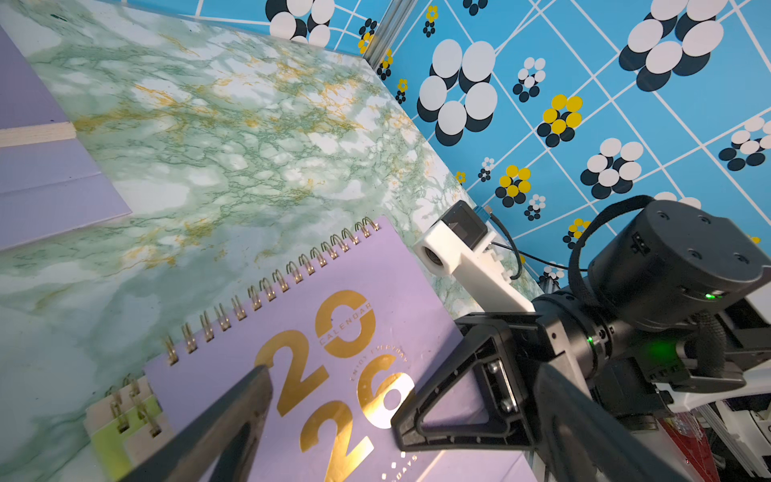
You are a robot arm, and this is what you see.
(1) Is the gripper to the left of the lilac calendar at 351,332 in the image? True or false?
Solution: false
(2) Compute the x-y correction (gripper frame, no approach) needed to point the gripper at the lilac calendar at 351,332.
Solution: left 28 millimeters, down 38 millimeters
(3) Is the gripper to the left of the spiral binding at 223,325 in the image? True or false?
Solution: false
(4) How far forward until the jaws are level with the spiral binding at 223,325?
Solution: 44 millimeters
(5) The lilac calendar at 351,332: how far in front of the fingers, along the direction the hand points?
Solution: 55 millimeters
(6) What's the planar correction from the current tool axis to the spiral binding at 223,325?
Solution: left 94 millimeters, down 21 millimeters
